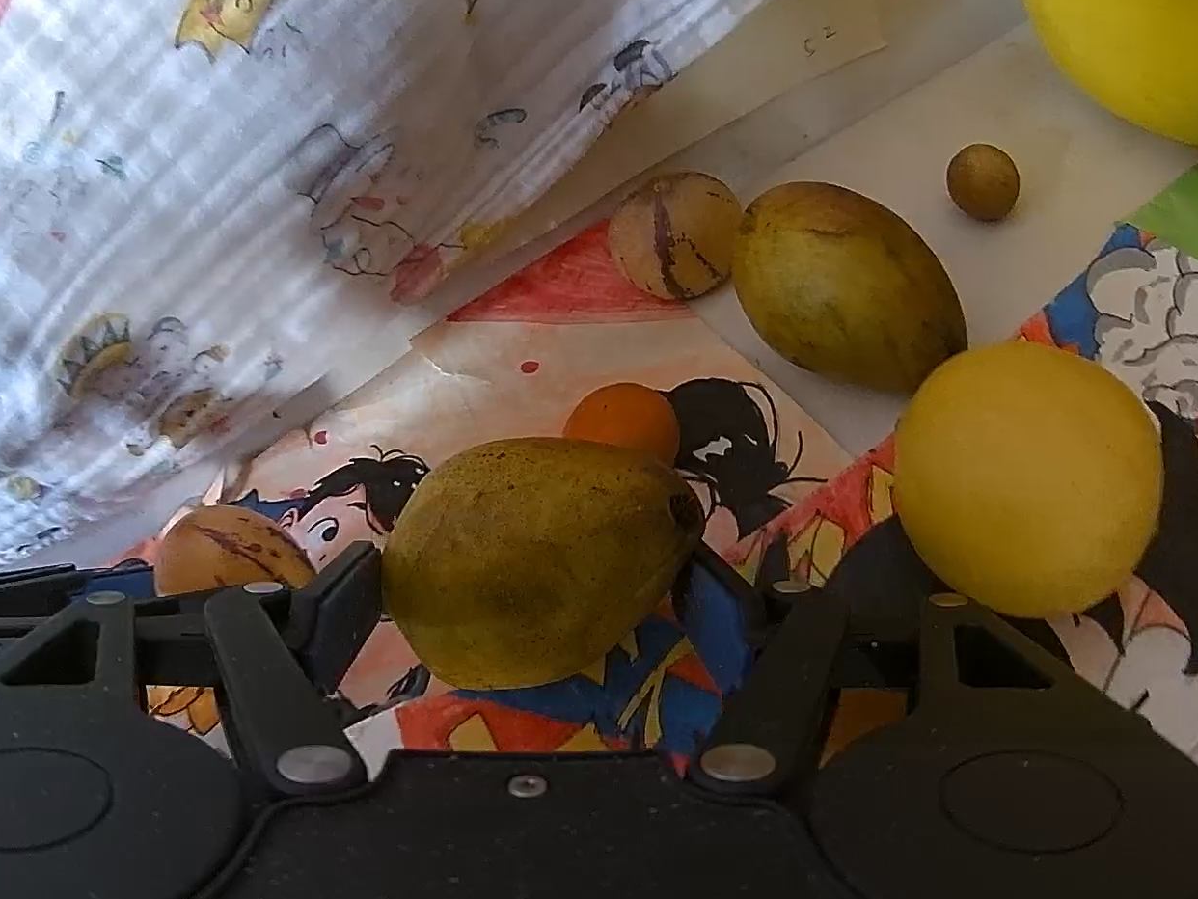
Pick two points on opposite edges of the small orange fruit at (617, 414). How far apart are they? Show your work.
Actual size: about 3.0 cm
Edges: (578, 403), (678, 433)
Size in the image = sqrt((678 - 578)^2 + (433 - 403)^2) = 104 px
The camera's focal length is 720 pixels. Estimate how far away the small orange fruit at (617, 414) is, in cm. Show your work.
Distance from the camera = focal length * actual size / size in the image = 720 * 3.0 / 104 = 20.8 cm
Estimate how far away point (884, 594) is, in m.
0.146
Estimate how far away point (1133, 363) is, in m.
0.143
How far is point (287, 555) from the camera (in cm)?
20.0
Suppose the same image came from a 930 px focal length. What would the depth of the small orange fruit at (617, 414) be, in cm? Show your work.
Distance from the camera = focal length * actual size / size in the image = 930 * 3.0 / 104 = 26.8 cm
